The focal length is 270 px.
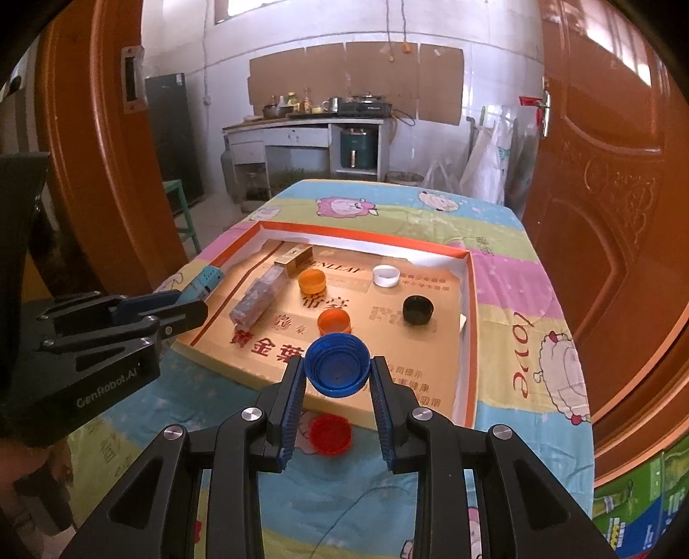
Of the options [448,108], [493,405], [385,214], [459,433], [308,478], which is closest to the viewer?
[459,433]

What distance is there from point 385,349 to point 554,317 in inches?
9.23

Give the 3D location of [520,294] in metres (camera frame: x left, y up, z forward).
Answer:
(-0.236, 0.000, 0.290)

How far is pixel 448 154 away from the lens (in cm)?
169.7

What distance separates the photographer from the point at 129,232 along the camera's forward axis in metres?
0.257

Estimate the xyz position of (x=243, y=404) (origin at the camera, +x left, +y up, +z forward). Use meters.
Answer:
(0.079, -0.091, 0.196)

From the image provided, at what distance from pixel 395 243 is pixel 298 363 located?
0.257 metres

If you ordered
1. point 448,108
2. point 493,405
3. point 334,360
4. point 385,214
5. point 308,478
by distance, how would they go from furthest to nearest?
point 448,108 → point 385,214 → point 493,405 → point 308,478 → point 334,360

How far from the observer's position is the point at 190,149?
7.055 ft

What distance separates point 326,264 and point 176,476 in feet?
0.998

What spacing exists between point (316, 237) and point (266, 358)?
19.4 centimetres

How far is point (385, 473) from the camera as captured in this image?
153 mm

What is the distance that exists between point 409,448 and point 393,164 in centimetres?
212.5

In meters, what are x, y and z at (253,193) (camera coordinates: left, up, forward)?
(0.721, 0.845, 2.026)

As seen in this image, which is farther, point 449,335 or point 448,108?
point 448,108

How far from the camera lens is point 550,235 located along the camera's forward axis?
0.654 meters

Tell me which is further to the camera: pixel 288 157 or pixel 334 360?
pixel 288 157

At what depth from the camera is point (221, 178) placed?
8.050 ft

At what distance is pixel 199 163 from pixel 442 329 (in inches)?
120.86

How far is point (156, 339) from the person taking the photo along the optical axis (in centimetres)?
10.4

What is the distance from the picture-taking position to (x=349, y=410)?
0.167 meters

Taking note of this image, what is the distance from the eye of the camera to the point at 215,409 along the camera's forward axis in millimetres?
192
